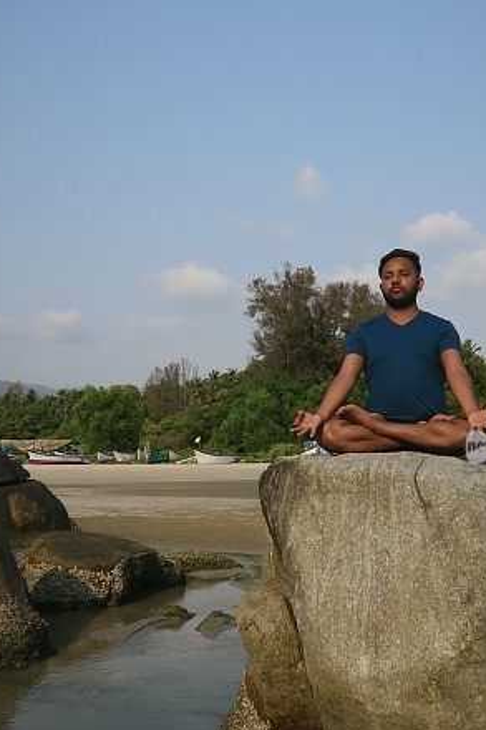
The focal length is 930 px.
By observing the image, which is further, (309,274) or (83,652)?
(309,274)

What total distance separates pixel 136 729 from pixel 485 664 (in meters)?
4.84

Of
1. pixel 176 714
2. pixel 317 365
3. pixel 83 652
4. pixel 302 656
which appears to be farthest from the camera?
pixel 317 365

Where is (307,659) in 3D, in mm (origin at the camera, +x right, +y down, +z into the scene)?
(359, 1641, 5032)

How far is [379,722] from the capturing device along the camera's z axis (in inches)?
177

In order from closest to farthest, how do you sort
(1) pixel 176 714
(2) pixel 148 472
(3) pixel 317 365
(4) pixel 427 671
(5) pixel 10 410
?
(4) pixel 427 671
(1) pixel 176 714
(2) pixel 148 472
(3) pixel 317 365
(5) pixel 10 410

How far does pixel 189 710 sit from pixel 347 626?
451 centimetres

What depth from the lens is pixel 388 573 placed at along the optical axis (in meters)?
4.60

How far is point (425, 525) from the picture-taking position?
14.8 ft

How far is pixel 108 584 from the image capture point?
14.1m

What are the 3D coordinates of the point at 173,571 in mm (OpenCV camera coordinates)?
(-1206, 3576, 15832)

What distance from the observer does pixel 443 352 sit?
544 centimetres

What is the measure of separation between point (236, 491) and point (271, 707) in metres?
26.0

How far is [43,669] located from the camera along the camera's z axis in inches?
408

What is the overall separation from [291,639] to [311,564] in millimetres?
879

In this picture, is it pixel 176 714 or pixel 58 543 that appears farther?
pixel 58 543

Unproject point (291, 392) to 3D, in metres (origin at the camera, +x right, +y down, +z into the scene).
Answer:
(2.94, 1.71, 56.46)

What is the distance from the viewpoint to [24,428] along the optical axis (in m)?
76.0

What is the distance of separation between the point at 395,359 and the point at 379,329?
23 centimetres

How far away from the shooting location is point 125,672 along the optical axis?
401 inches

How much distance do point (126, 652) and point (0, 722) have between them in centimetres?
274

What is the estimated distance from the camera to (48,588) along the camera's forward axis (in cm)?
1377
